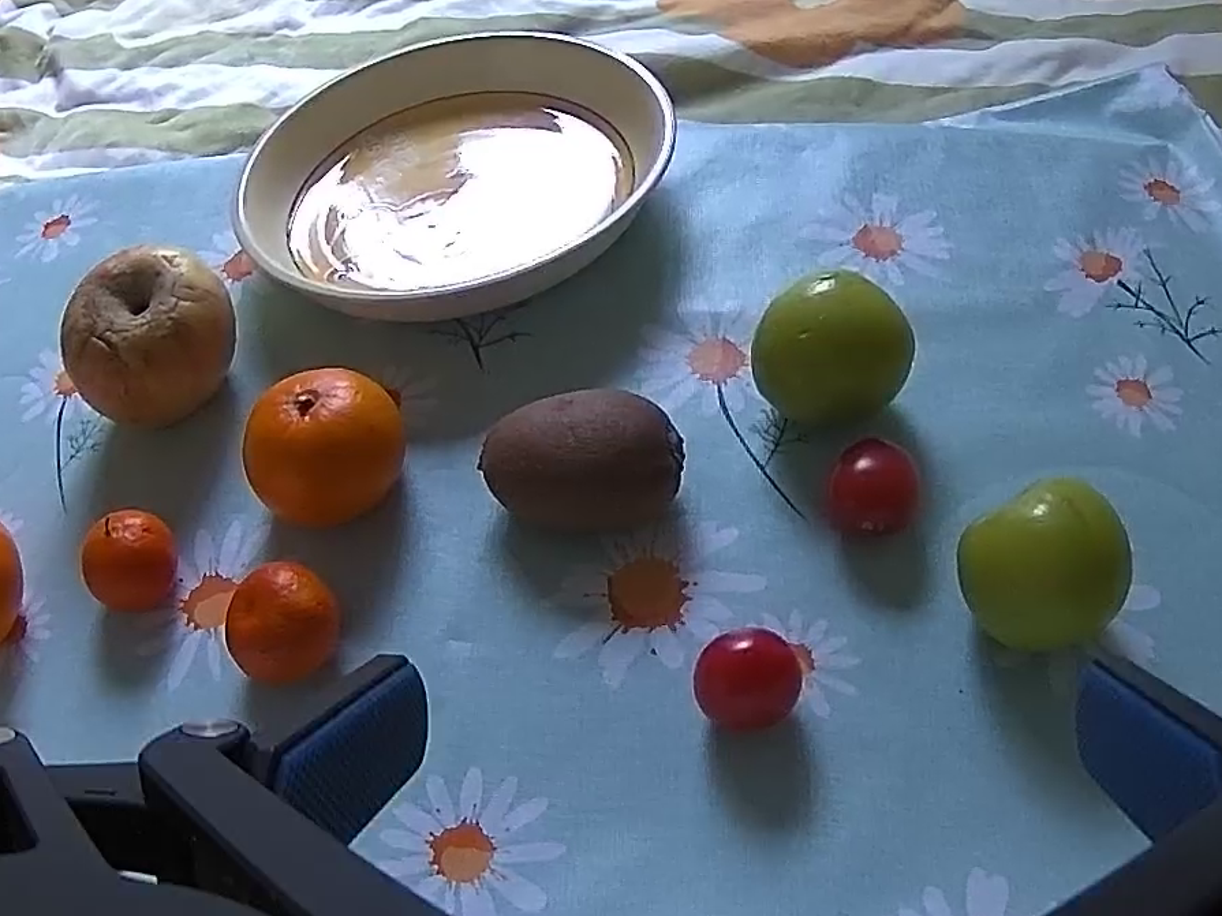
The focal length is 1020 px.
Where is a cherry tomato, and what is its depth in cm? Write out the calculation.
Position in the image: (747, 679)
Opposite edges: (694, 679), (803, 679)
Apparent span = 803 - 694 = 109 px
Actual span ≈ 3.1 cm
Depth = focal length × actual span / apparent span = 1020 × 3.1 / 109 = 29.0 cm
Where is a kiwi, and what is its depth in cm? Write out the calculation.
Position in the image: (574, 463)
Opposite edges: (479, 460), (683, 460)
Apparent span = 683 - 479 = 204 px
Actual span ≈ 6.7 cm
Depth = focal length × actual span / apparent span = 1020 × 6.7 / 204 = 33.5 cm
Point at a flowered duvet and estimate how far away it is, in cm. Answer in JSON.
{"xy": [49, 19], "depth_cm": 97.7}
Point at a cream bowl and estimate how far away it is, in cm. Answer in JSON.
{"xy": [604, 86], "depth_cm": 46.9}
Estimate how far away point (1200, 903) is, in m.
0.062
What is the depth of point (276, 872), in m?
0.065
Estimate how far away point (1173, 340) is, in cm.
39.5
